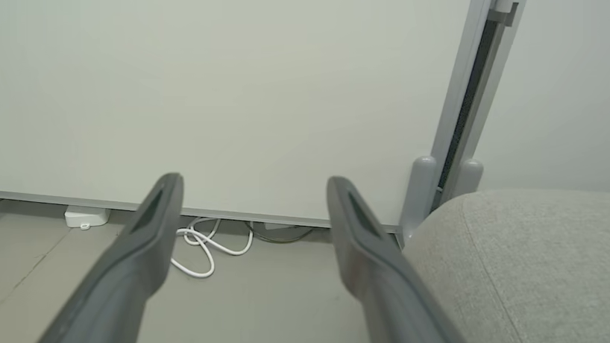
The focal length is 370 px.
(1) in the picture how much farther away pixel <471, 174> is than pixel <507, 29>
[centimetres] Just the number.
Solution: 12.4
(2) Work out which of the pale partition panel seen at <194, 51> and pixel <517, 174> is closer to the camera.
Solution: pale partition panel seen at <194, 51>
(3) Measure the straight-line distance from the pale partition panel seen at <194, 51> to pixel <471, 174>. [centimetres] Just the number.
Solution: 53.9
